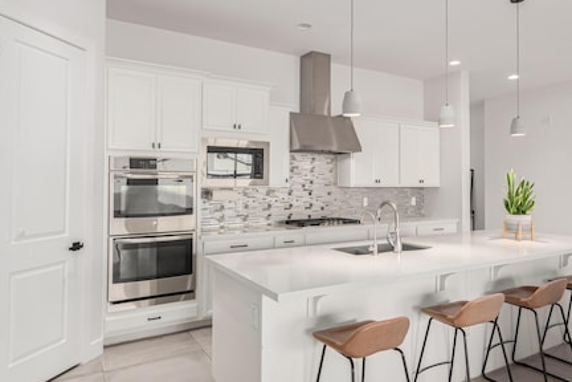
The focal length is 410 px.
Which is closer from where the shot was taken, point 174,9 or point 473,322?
point 473,322

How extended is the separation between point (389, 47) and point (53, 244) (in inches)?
150

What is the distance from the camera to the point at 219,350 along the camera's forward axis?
8.52 ft

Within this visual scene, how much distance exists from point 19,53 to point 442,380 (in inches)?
136

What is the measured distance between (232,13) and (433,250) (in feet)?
8.93

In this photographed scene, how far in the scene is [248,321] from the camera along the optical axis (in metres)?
2.24

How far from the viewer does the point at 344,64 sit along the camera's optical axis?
17.7ft

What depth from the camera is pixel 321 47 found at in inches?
186

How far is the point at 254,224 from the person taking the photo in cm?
465

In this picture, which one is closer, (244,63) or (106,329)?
(106,329)

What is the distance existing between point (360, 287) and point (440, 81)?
4.79 meters

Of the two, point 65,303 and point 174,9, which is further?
point 174,9

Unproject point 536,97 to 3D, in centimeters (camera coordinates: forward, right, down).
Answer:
(629, 399, -148)

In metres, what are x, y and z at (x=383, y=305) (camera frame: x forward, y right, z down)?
(2.46, 0.59, 0.68)

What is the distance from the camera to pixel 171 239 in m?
3.75

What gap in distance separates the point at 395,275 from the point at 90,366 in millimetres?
2450

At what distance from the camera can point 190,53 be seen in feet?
14.5

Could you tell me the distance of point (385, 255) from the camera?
2.72 m

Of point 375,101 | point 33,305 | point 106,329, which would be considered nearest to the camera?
point 33,305

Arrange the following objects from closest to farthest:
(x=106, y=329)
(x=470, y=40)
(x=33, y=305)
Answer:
(x=33, y=305), (x=106, y=329), (x=470, y=40)

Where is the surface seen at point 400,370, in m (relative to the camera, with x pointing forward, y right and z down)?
(2.54, 0.71, 1.11)

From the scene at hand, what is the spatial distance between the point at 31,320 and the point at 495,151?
6.89m

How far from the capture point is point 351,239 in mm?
4601
